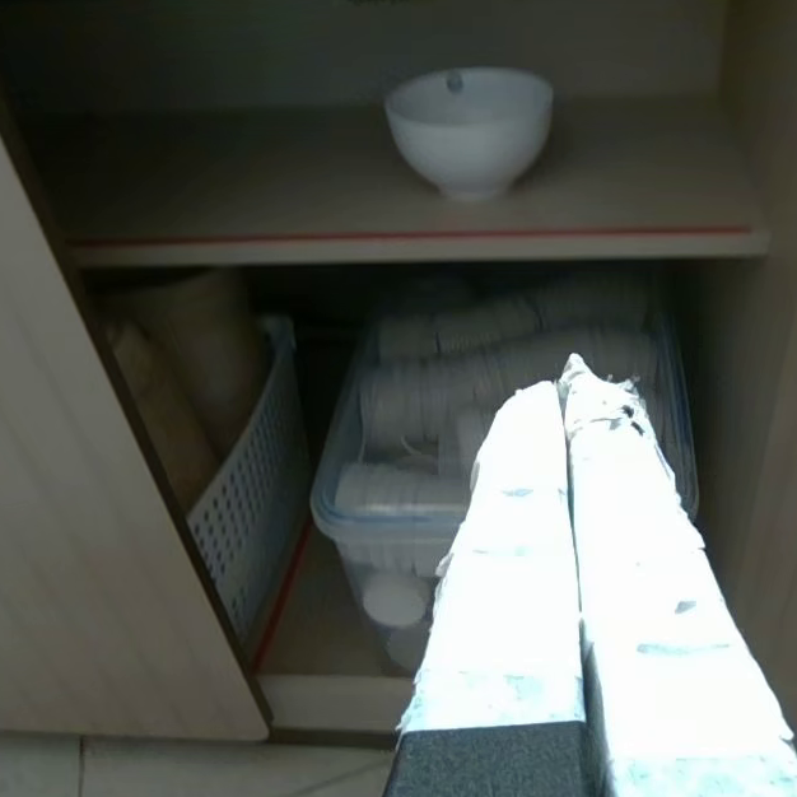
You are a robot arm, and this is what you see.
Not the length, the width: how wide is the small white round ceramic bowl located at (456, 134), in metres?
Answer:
about 0.103 m
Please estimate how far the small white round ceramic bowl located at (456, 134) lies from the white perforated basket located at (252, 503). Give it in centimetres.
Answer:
about 42.1 cm
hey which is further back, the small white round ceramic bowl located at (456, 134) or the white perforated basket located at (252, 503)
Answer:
the white perforated basket
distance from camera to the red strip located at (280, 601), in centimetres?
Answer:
about 84.5 cm
